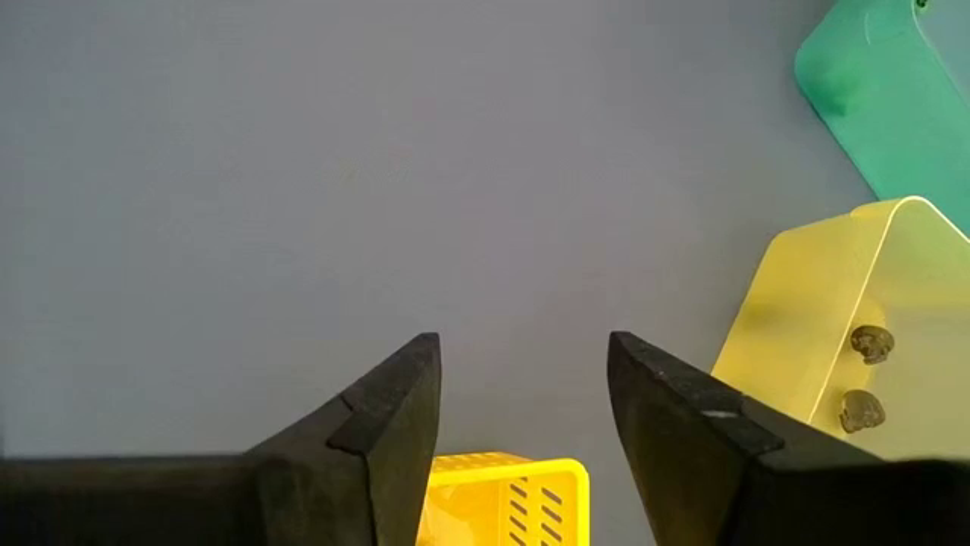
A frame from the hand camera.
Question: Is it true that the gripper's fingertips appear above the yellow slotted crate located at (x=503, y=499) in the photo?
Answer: yes

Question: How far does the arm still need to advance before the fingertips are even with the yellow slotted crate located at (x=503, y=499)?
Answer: ~76 mm

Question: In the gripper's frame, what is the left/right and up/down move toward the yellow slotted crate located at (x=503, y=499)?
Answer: 1 mm to the left and 119 mm down

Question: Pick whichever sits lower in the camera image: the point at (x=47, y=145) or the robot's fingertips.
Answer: the robot's fingertips

